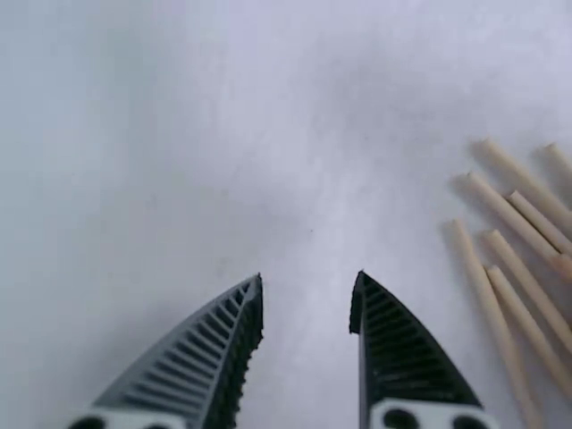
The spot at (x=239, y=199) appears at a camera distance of 18 centimetres.
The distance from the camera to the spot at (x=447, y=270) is 16 centimetres.
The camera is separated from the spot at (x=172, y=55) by 20 centimetres.
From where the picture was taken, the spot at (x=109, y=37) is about 20 centimetres away.
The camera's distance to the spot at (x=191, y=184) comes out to 19 centimetres.
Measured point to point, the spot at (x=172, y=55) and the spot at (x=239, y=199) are 8 centimetres apart.
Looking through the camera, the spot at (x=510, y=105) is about 17 centimetres away.
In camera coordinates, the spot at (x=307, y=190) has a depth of 18 centimetres.
